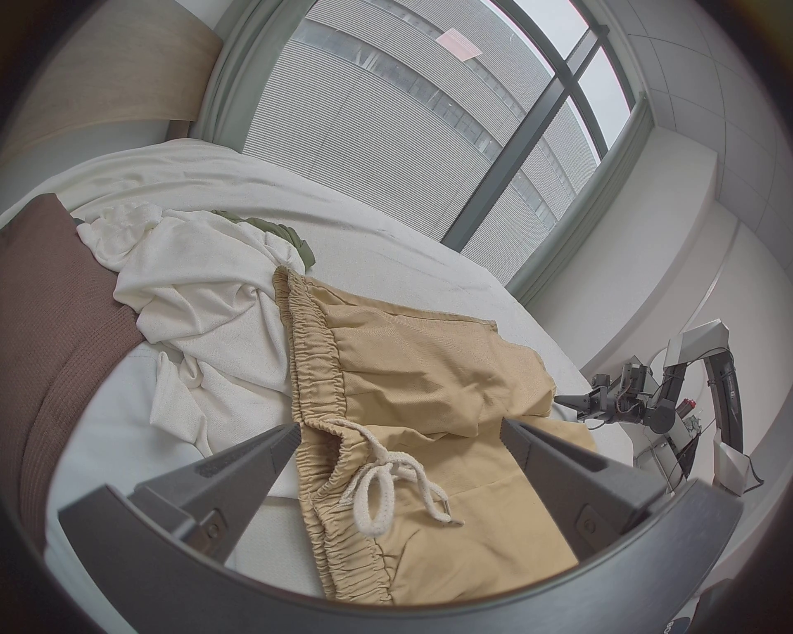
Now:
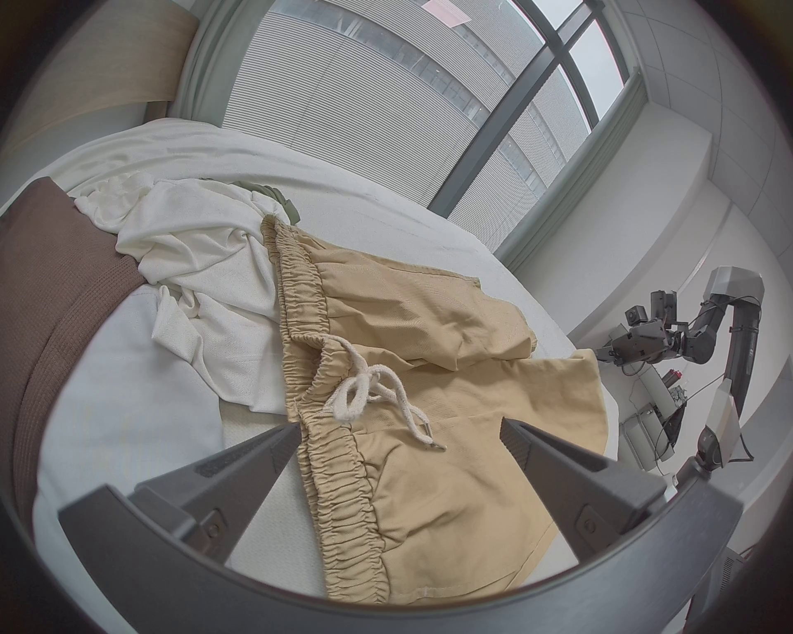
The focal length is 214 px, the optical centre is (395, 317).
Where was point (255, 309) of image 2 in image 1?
[265, 383]
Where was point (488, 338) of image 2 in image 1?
[510, 398]
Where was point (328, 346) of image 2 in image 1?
[347, 441]
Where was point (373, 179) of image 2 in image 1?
[388, 212]
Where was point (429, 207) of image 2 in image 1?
[442, 241]
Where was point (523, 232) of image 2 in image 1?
[535, 265]
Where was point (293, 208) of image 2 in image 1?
[308, 250]
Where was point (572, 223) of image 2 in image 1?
[584, 254]
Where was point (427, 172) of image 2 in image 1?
[441, 207]
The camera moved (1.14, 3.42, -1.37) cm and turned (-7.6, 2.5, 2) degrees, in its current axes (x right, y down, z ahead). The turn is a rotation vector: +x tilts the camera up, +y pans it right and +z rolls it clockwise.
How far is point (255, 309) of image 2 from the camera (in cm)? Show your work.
Match in image 1: (265, 383)
Lens distortion: too large to triangulate
Depth: about 13.3 cm
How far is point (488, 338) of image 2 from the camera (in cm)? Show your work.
Match in image 1: (510, 398)
Lens distortion: too large to triangulate
Depth: about 25.8 cm
